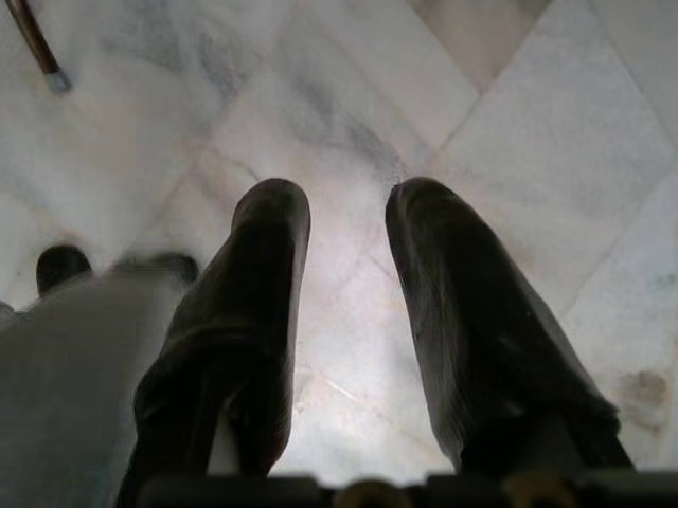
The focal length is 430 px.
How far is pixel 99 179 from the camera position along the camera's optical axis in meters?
0.602

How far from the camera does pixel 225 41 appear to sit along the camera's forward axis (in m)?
0.617

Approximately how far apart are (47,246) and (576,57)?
2.796ft

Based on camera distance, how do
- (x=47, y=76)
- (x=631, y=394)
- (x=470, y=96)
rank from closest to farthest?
(x=47, y=76)
(x=470, y=96)
(x=631, y=394)

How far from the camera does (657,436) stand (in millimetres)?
751

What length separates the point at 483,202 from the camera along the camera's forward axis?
0.679 meters

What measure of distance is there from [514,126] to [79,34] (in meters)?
0.649

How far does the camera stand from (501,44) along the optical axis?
0.670 m

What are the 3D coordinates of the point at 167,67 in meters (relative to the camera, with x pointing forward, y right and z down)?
(0.608, -0.238, -0.256)

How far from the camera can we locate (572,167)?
2.280 ft

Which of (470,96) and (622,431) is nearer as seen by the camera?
(470,96)

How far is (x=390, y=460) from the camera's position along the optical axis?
2.251 feet

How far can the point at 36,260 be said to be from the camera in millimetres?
598

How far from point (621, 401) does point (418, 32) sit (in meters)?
0.706

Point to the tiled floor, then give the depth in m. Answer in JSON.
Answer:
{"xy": [350, 95], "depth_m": 0.642}

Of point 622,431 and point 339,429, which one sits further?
point 622,431

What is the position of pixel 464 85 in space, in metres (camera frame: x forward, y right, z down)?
(0.665, 0.200, -0.253)
